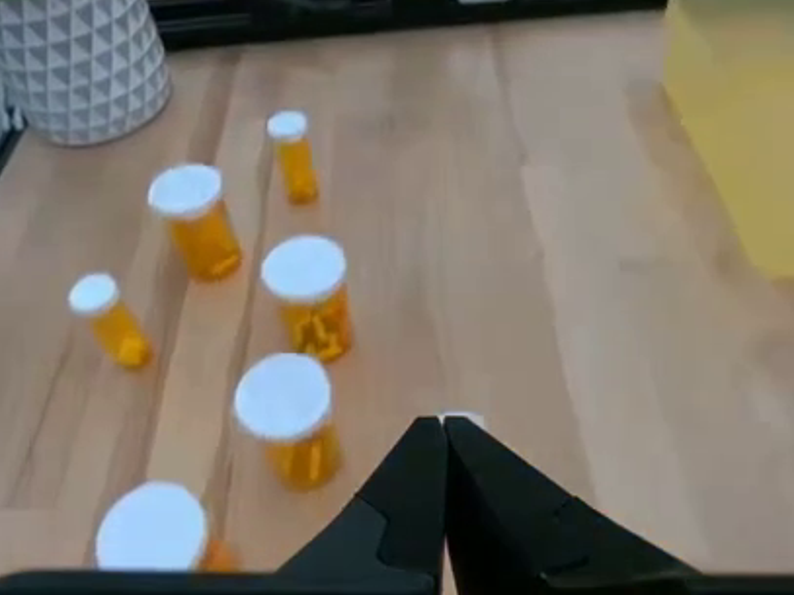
Suppose the small bottle at <94, 299> stays put and the round white cap at <281, 406> gets nudged away from it. Seen from the camera, does the round white cap at <281, 406> slide left or right? Answer: Right.
In the image, which direction should the round white cap at <281, 406> be nudged to increase its distance from the small bottle at <94, 299>, left or right? Answer: Right.
